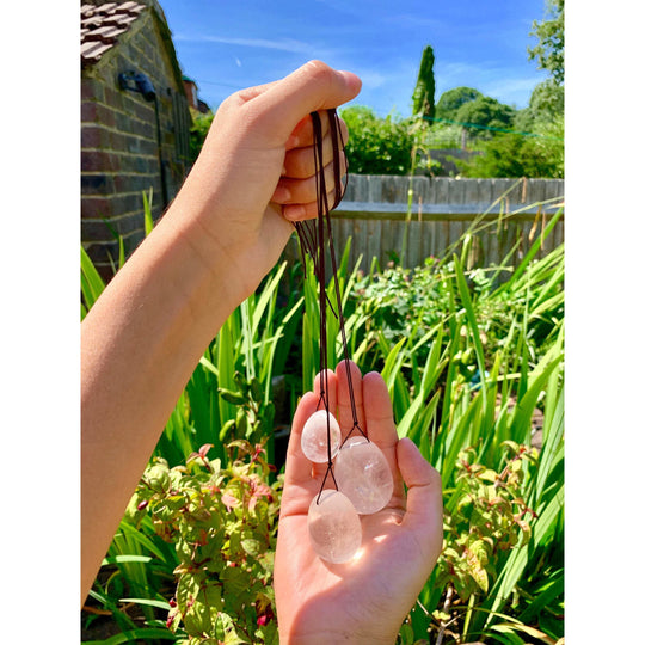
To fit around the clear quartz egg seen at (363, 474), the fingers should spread 3cm.
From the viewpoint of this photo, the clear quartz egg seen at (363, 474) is 40cm away.
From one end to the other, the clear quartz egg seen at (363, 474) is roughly 4cm.
